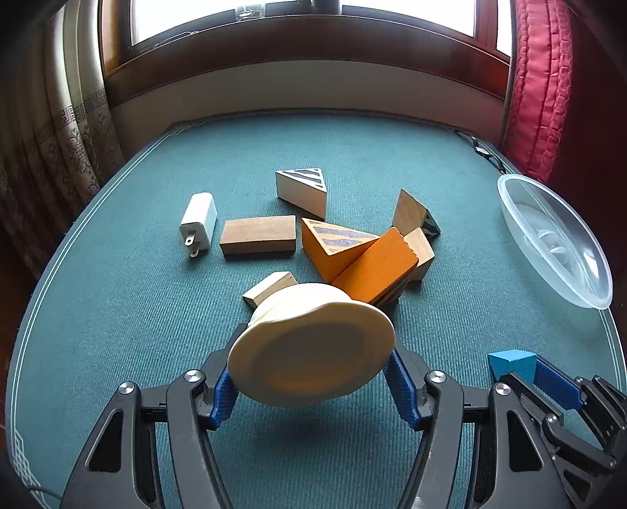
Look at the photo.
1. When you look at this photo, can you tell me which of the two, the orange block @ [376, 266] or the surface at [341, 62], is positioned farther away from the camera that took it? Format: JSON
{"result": "surface at [341, 62]"}
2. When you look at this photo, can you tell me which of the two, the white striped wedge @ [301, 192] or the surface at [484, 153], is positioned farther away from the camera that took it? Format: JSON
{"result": "surface at [484, 153]"}
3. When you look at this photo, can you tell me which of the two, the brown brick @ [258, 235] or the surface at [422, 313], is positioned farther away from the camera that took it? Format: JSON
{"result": "brown brick @ [258, 235]"}
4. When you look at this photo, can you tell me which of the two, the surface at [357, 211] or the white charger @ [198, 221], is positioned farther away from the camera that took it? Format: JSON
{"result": "surface at [357, 211]"}
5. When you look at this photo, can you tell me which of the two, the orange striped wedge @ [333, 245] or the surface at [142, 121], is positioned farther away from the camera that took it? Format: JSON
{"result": "surface at [142, 121]"}
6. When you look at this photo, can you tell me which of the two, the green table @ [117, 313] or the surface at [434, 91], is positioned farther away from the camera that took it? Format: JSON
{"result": "surface at [434, 91]"}
